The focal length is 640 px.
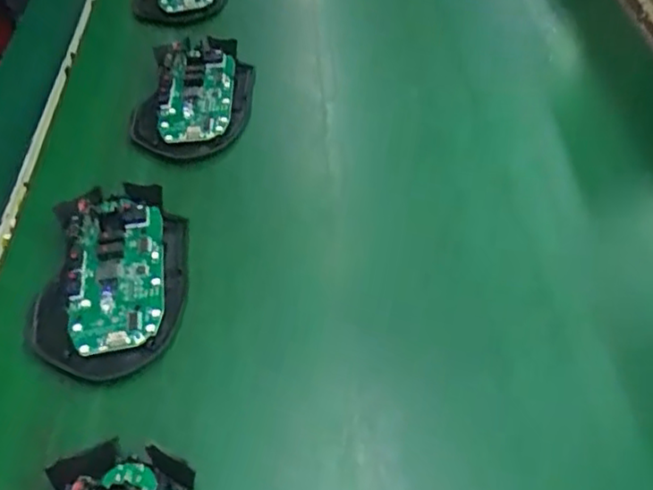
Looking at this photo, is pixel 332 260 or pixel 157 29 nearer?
pixel 157 29

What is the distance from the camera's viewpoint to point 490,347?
59.6 cm

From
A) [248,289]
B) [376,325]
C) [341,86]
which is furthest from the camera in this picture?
[341,86]

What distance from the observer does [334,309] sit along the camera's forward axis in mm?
725

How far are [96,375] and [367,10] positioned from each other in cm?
73.9

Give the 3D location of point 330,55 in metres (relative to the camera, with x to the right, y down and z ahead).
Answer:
(0.007, -0.317, 1.067)

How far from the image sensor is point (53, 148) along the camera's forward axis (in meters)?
0.480

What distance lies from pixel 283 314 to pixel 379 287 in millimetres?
141

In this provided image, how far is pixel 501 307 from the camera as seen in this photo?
57.1cm

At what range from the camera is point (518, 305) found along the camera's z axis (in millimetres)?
549

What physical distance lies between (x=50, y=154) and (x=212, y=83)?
14.0 cm

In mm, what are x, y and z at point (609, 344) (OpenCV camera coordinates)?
(212, 75, 476)

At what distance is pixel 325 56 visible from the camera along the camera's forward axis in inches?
42.47

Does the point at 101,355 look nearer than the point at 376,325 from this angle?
Yes

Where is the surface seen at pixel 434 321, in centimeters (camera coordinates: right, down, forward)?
(10.8, 7.7, 64.1)

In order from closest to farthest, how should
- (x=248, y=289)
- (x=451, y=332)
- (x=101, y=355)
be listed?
1. (x=101, y=355)
2. (x=451, y=332)
3. (x=248, y=289)

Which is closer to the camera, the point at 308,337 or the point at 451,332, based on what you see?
the point at 451,332

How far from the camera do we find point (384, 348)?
67.8 centimetres

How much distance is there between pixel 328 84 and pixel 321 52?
55mm

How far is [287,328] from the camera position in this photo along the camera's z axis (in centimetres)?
75.4

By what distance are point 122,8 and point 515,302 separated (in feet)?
1.384

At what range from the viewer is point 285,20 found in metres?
1.074

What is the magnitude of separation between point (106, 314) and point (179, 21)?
11.54 inches
